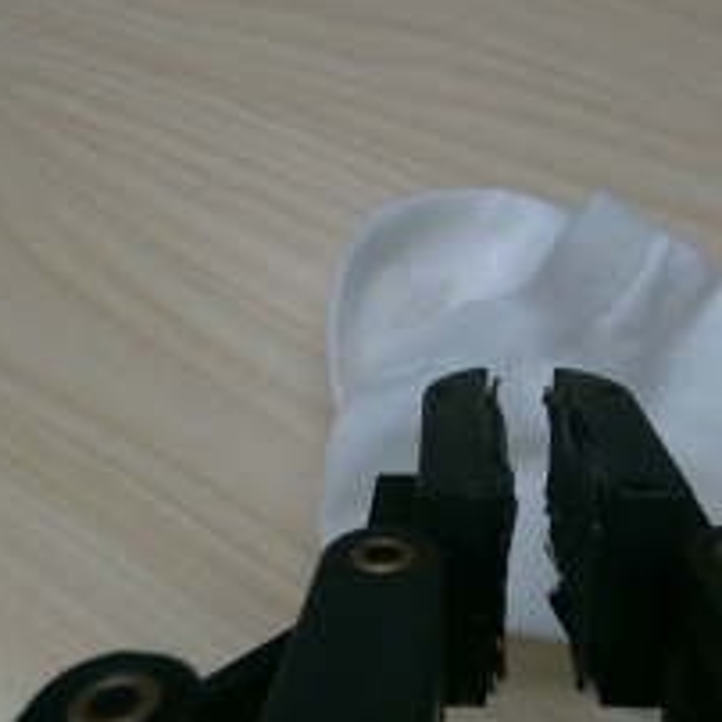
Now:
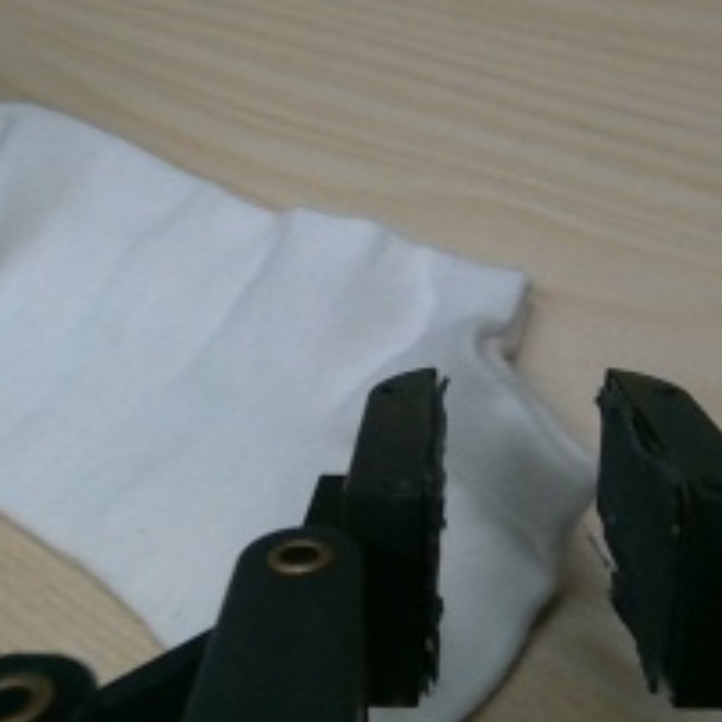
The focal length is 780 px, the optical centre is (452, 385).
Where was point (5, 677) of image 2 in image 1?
on the gripper
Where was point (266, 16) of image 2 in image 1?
[294, 183]
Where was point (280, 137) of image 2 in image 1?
[308, 348]
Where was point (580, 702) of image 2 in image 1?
out of view
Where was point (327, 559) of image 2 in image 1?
on the gripper
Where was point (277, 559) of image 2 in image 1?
on the gripper
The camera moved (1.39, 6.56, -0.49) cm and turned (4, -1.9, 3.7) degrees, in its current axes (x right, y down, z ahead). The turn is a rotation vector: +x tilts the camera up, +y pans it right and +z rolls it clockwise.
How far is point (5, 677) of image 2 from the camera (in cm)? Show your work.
Same point in image 1: it moves with the camera, so can't triangulate
Depth by eye: about 5.6 cm
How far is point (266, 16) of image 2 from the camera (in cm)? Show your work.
Same point in image 1: (294, 183)
Lens distortion: small
With the camera's turn undone = (294, 183) rotated by (-4, 1.9, -3.7) degrees = (312, 251)
Disparity in y = 251 - 16 = 235 px
Pixels from centre = 251 - 385 = -134 px
Depth = (focal length * move down - pixels from centre * move ahead) / disparity = (780 * 6.56 - (-134) * (-0.49)) / 235 = (5116.8 - 65.66) / 235 = 5051.14 / 235 = 21.5 cm
